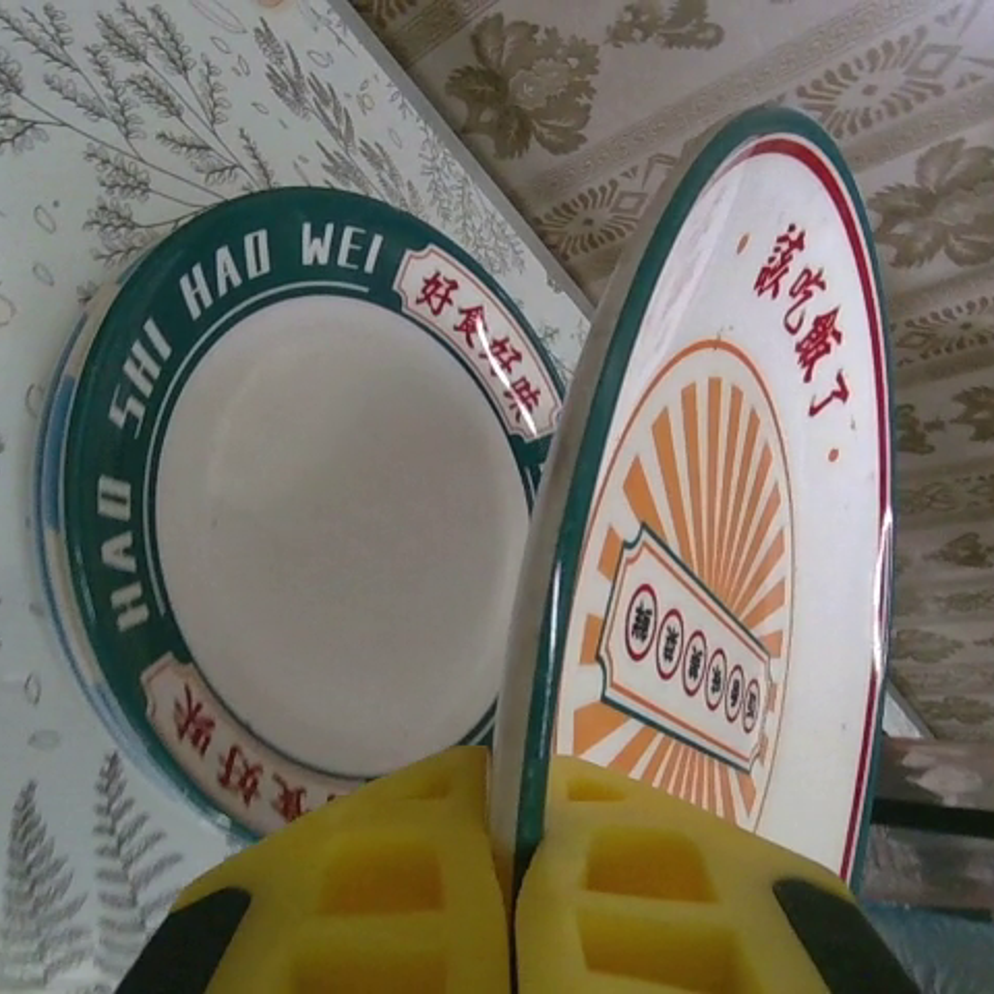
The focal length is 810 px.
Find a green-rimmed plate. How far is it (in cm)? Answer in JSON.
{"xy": [313, 402], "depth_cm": 23.8}
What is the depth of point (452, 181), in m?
0.340
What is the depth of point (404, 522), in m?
0.257
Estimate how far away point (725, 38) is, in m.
0.316
